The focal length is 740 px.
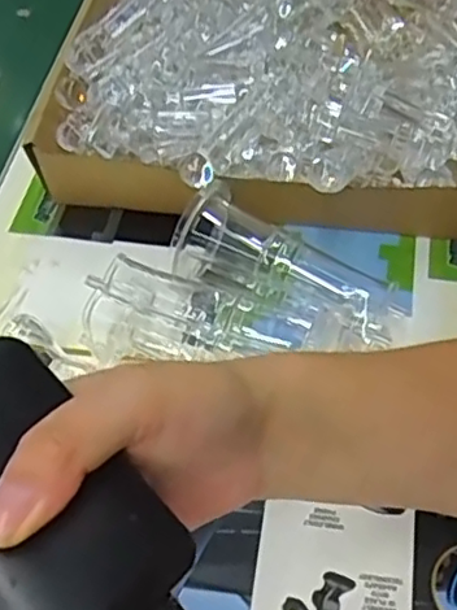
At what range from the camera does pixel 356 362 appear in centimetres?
31.6

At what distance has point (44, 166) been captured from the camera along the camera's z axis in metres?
0.479

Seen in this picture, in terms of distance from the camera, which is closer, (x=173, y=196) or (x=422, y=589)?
(x=422, y=589)

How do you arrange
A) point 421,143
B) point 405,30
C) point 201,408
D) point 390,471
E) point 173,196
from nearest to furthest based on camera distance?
point 201,408 < point 390,471 < point 421,143 < point 173,196 < point 405,30

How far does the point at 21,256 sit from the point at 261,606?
265 mm

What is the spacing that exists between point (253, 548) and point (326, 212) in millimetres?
207

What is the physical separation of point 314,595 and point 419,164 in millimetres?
251

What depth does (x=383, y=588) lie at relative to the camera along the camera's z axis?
0.360 meters

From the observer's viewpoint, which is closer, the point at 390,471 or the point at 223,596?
the point at 390,471

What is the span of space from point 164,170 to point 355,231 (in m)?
0.129

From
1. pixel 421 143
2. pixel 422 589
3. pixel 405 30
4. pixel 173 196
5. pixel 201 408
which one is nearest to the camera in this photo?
pixel 201 408

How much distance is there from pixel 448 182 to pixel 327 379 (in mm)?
216

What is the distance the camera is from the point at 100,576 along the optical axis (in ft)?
0.662

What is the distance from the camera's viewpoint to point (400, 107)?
441 millimetres

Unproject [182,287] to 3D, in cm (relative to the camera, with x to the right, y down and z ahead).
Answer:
(-2.6, -1.0, 41.8)

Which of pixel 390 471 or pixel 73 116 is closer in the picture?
pixel 390 471

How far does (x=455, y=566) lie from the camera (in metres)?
0.363

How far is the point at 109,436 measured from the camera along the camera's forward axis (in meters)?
0.211

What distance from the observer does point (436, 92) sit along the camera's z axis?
1.502ft

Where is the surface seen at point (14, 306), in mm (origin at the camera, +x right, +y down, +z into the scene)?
(-132, 1, 469)

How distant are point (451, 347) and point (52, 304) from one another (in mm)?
247

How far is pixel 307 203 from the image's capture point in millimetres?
457

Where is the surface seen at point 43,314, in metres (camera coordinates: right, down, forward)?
(-0.113, 0.006, 0.465)
